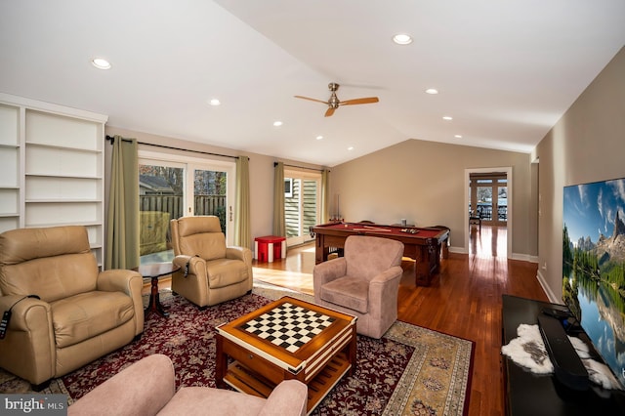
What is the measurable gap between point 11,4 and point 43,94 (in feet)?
4.20

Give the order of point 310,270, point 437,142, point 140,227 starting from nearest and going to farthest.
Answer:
1. point 140,227
2. point 310,270
3. point 437,142

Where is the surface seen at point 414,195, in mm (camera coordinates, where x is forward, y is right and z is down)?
(7359, 2633, -315)

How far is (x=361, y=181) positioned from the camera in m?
8.27

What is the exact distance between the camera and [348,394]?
193 cm

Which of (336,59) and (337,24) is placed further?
(336,59)

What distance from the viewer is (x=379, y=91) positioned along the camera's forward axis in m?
3.59

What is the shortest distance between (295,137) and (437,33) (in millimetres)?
4019

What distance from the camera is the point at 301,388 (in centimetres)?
110

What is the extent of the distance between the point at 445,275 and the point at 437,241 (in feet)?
2.52

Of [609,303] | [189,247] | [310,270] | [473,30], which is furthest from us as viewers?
[310,270]

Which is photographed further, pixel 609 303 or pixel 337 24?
pixel 337 24

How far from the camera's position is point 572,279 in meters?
1.81

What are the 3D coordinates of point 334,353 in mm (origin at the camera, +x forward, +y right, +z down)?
(1909, 147, 977)

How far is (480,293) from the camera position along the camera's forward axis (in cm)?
393

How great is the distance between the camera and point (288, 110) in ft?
14.4

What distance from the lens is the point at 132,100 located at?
10.9ft

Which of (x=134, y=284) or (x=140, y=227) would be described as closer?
(x=134, y=284)

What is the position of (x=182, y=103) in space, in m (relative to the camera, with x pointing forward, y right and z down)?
(3.59, -1.64, -1.32)

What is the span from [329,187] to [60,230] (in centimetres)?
686

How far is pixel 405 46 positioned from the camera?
214cm

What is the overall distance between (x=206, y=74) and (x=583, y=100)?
346 centimetres

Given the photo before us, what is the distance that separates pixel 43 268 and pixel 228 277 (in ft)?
5.42
